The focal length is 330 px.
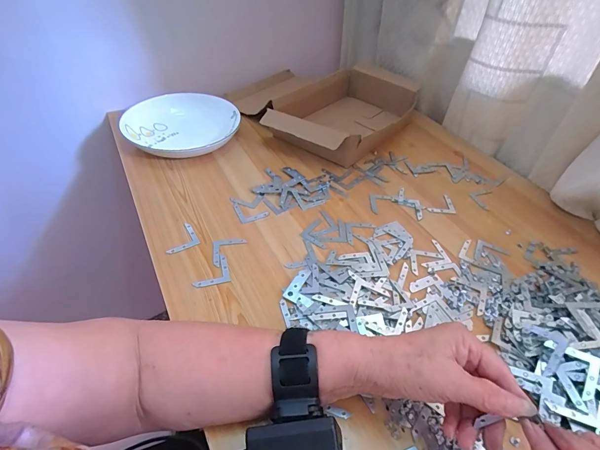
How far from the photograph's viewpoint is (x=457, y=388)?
0.229 meters

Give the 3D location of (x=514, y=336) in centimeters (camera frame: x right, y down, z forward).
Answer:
(23.0, 12.0, 35.6)

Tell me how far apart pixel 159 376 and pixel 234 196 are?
29.4 centimetres

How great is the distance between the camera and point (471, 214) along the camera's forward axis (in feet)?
1.684

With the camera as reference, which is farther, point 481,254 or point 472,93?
point 472,93

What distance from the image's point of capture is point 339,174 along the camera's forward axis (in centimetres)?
57.0

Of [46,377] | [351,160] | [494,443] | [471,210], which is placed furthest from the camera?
[351,160]

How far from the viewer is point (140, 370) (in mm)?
256

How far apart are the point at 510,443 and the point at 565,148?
43.9cm

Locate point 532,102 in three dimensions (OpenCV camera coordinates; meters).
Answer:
(0.407, -0.215, 0.582)

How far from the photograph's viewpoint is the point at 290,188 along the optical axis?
0.526 metres

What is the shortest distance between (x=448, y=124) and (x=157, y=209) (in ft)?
1.984

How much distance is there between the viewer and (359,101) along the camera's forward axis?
2.645ft

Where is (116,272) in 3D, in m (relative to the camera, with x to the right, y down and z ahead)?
(-0.344, 0.088, 0.623)

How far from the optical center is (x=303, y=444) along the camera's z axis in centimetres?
24.2

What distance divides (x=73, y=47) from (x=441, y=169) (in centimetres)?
74.9

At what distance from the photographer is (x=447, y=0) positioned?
0.663 m

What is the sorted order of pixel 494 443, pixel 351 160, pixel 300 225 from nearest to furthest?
pixel 494 443 < pixel 300 225 < pixel 351 160

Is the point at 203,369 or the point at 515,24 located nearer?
the point at 203,369

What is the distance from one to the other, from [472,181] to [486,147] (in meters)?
0.129

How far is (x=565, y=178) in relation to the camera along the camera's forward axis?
0.501m

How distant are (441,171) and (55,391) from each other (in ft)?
1.951

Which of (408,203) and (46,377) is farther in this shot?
(408,203)
